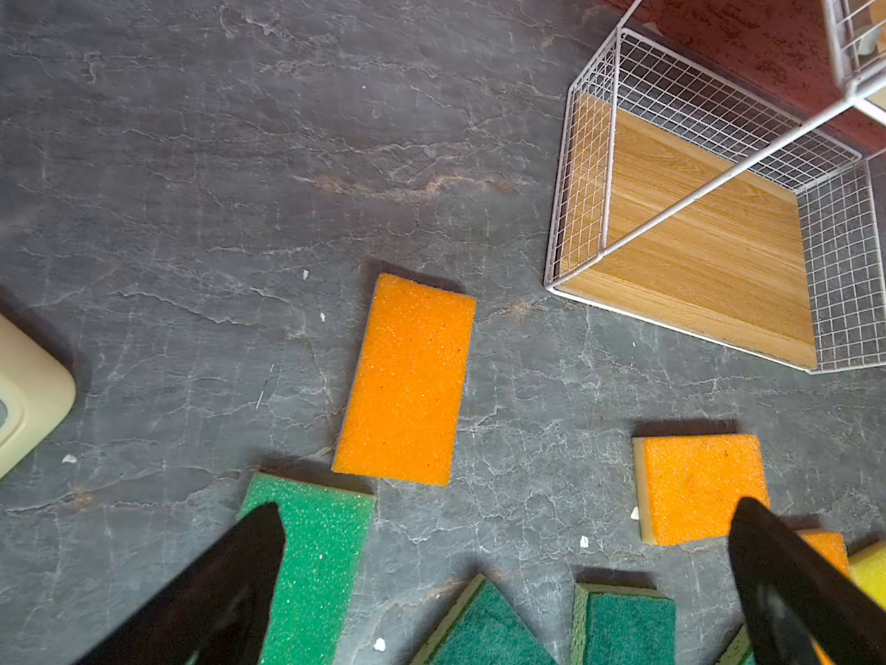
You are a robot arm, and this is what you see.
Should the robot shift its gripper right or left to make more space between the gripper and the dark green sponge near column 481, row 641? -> right
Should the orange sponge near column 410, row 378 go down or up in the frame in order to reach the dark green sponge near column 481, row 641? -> down
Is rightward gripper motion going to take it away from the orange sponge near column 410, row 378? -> yep
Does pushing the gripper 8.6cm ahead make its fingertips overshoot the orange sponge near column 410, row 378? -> nope
